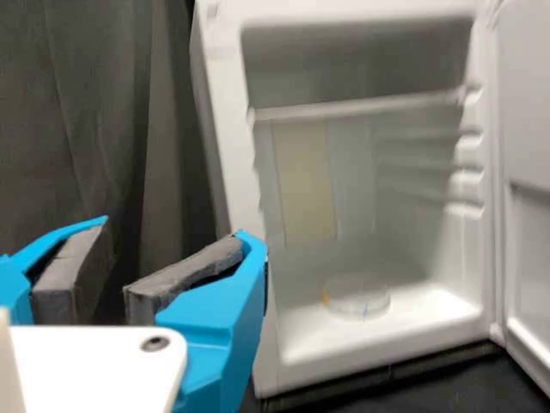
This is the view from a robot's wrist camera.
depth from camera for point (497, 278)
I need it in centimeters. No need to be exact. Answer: About 39 cm.
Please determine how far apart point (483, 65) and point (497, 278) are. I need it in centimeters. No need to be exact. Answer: Approximately 21 cm.
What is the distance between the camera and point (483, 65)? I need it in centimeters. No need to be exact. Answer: That's 35 cm.
